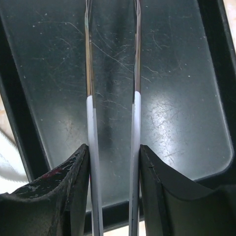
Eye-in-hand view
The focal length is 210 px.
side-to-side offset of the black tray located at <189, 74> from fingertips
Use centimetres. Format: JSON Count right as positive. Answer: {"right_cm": 8.0}
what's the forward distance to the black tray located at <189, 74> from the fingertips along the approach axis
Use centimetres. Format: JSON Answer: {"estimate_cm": 11.4}
